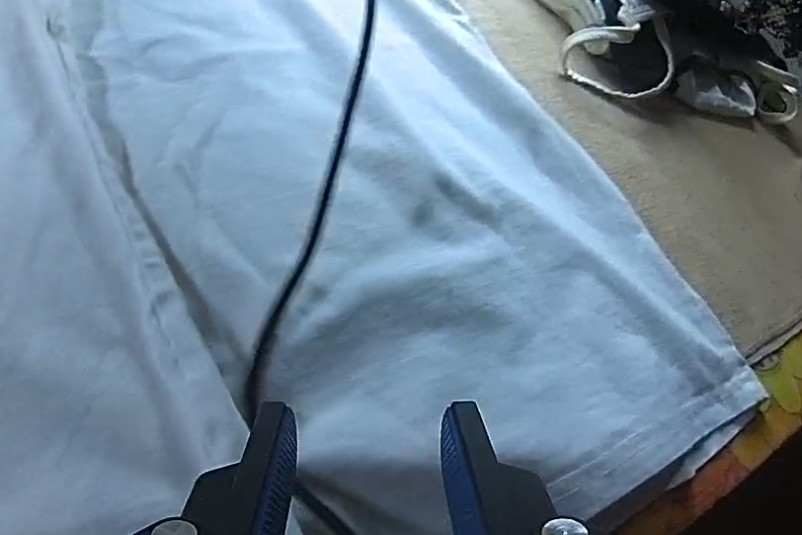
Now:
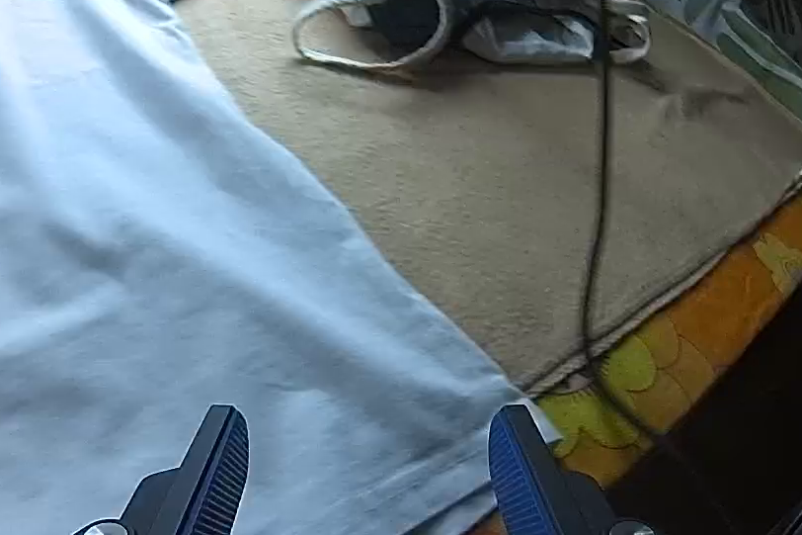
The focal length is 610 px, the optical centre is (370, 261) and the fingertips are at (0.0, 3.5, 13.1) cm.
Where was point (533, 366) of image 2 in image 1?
[746, 346]
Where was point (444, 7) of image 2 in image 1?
[670, 56]
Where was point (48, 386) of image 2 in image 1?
[468, 306]
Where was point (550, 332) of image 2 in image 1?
[752, 325]
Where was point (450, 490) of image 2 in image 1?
[714, 418]
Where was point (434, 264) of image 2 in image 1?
[684, 262]
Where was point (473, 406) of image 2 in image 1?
[725, 365]
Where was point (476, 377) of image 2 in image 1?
[722, 345]
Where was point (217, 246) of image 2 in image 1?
[565, 220]
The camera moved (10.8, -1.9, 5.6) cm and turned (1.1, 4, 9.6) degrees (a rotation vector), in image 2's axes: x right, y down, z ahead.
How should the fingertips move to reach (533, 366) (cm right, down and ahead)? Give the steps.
Same point in image 1: (746, 346)
Lens distortion: too large to triangulate
Depth by eye ≈ 20.0 cm
Right of the camera ≈ 5.6 cm
Down from the camera ≈ 3.6 cm
From the fingertips = (right, down, depth) - fingertips = (5.6, 3.6, 20.0) - (0.0, 3.5, 13.1) = (5.6, 0.1, 6.9) cm
Is that point where the fingertips would close? no
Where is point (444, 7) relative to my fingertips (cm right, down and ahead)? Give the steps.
Same point in image 1: (670, 56)
Lens distortion: too large to triangulate
Depth by eye ≈ 31.2 cm
Right of the camera ≈ 4.1 cm
Down from the camera ≈ -13.9 cm
From the fingertips = (right, down, depth) - fingertips = (4.1, -13.9, 31.2) - (0.0, 3.5, 13.1) = (4.1, -17.4, 18.1) cm
Is that point where the fingertips would close? no
